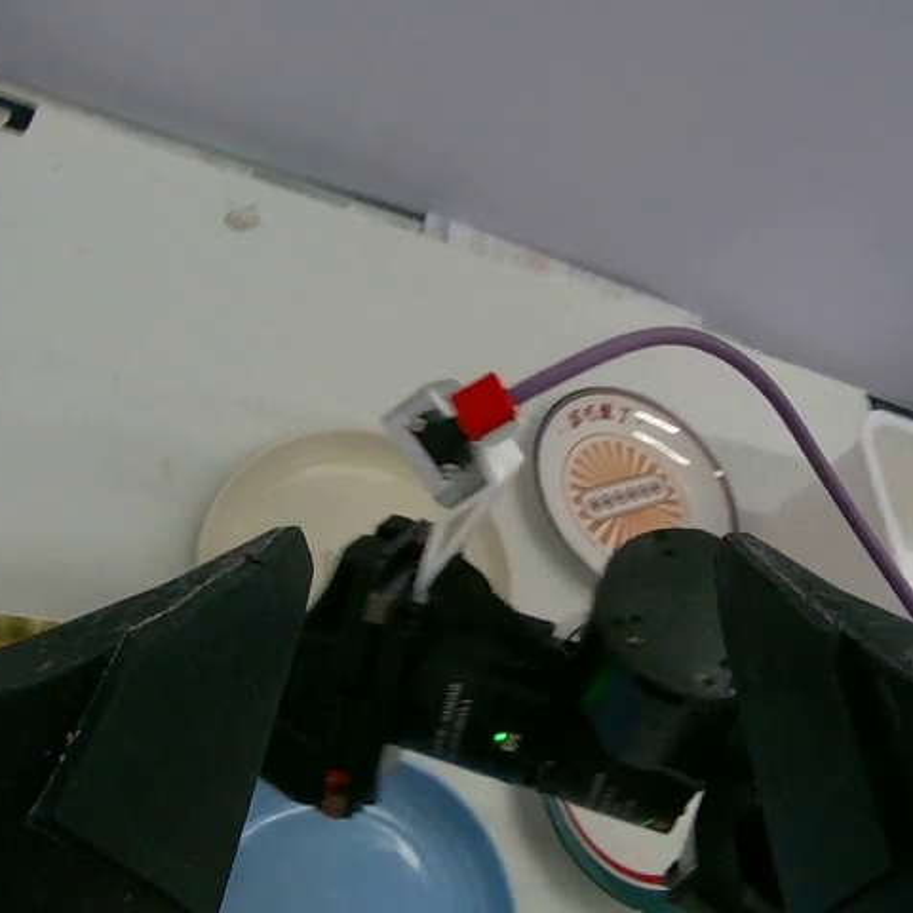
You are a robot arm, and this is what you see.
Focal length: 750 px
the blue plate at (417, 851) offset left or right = left 6.1cm
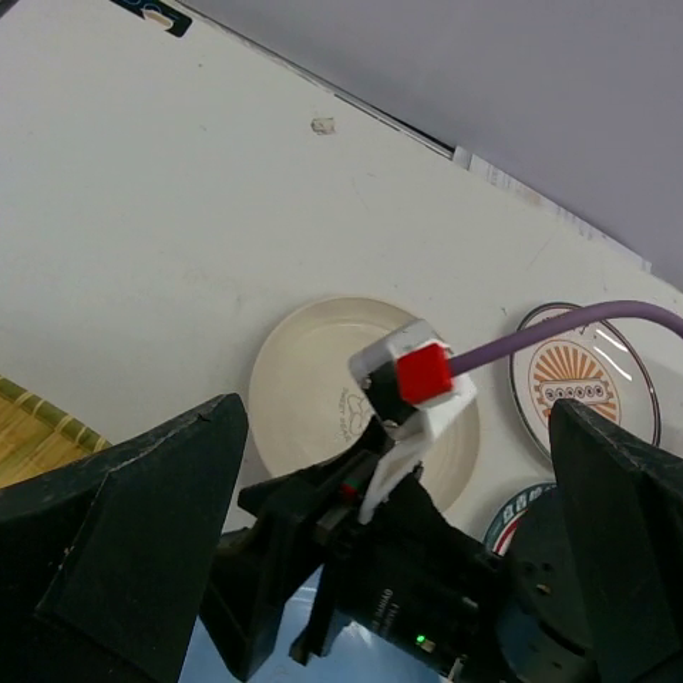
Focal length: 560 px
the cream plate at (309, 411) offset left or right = left 7.7cm
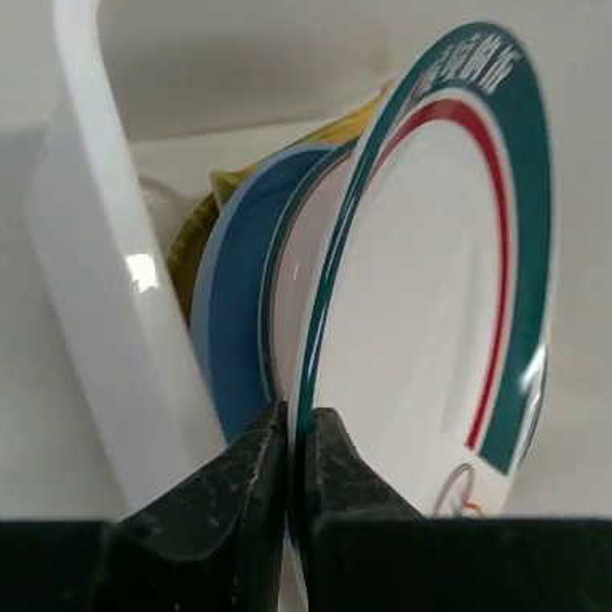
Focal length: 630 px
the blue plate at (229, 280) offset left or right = left 3.2cm
